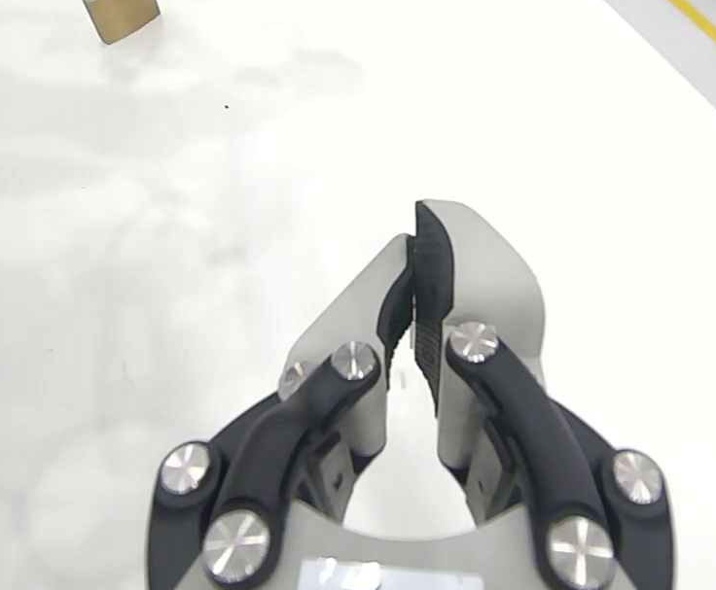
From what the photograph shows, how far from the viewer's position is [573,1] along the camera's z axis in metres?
0.355

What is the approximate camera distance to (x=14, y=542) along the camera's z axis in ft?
0.650

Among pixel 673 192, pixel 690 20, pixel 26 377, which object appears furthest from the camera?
pixel 690 20

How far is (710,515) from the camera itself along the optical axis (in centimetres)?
21.0

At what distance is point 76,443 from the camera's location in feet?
0.697

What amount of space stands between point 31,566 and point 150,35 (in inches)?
12.04

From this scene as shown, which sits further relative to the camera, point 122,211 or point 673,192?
point 673,192

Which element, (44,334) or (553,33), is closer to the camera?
(44,334)

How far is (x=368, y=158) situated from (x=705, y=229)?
219 millimetres

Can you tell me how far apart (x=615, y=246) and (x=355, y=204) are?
0.155 m

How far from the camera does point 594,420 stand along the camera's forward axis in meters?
0.224

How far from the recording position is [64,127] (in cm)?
27.4

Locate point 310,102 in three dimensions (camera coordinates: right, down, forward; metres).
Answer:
(-0.027, -0.124, 0.290)

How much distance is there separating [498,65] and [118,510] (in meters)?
0.345

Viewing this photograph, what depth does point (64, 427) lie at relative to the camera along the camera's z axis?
21.5 centimetres

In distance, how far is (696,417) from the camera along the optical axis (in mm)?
227

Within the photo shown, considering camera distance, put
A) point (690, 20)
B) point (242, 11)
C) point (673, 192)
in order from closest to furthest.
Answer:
point (673, 192), point (242, 11), point (690, 20)

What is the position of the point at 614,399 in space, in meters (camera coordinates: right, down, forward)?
(0.130, 0.053, 0.228)

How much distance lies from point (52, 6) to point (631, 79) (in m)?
0.435

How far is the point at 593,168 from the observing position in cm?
28.4

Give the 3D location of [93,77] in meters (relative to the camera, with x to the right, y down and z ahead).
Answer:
(-0.168, -0.139, 0.290)

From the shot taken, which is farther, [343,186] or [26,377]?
[343,186]

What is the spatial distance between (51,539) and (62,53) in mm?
283
